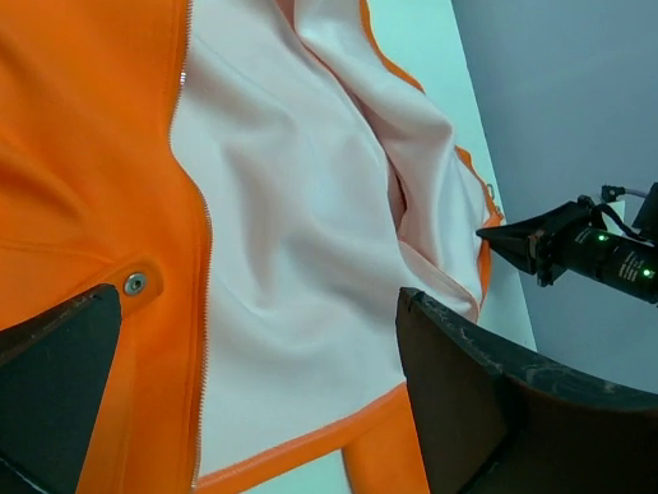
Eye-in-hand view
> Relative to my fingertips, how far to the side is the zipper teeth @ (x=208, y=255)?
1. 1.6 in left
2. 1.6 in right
1. 1.6 in left
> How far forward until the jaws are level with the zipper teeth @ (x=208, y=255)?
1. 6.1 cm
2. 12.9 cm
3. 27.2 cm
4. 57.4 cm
2. 12.9 cm
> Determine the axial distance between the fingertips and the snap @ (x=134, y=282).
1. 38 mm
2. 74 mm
2. 74 mm
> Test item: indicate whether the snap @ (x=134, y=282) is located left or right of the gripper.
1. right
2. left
2. left
